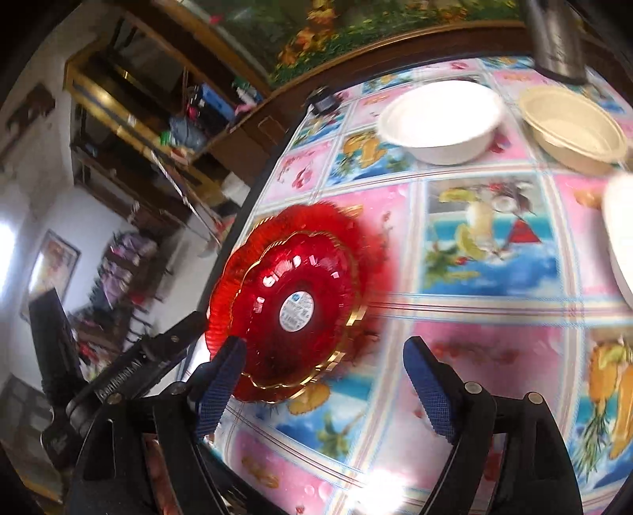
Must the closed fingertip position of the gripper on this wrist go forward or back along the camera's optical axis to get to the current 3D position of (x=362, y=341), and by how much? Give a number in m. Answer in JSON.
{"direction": "forward", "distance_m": 0.069}

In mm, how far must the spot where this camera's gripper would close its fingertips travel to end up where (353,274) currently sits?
79

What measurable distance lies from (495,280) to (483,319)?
3.3cm

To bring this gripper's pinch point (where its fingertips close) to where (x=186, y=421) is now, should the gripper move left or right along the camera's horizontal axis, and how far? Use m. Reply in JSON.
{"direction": "left", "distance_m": 0.044}

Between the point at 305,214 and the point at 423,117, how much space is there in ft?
0.678

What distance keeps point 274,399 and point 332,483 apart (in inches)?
3.49

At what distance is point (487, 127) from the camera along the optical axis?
153 millimetres

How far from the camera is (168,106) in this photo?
1418 mm

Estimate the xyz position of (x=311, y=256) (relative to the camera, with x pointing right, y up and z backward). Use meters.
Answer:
(-0.012, 0.018, -0.254)

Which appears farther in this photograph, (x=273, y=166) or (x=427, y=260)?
(x=273, y=166)

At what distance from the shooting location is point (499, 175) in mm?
184

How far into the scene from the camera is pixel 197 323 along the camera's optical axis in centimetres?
16.4

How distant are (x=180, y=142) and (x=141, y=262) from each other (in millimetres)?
1738

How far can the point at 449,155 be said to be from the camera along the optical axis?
19.9cm

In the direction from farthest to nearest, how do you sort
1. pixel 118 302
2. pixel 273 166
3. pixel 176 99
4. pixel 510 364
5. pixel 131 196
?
1. pixel 131 196
2. pixel 118 302
3. pixel 176 99
4. pixel 273 166
5. pixel 510 364

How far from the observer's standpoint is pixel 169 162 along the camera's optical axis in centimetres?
171.4

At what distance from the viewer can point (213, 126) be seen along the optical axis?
1316 millimetres

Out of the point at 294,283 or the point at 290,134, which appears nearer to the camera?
the point at 294,283

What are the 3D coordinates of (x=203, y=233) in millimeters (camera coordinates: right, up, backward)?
(-1388, 460, -2552)

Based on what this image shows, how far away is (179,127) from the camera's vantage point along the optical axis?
4.230 feet

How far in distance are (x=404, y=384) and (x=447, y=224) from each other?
0.143m

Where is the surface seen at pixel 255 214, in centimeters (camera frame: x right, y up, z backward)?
(-11.8, 10.2, -40.8)

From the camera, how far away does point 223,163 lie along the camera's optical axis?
61.16 inches

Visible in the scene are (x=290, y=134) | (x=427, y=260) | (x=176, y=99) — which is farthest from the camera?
(x=176, y=99)

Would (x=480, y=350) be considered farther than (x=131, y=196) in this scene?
No

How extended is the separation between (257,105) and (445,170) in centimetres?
143.1

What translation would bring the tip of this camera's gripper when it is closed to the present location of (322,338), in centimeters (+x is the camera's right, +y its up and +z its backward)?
(-0.2, -2.2, -8.5)
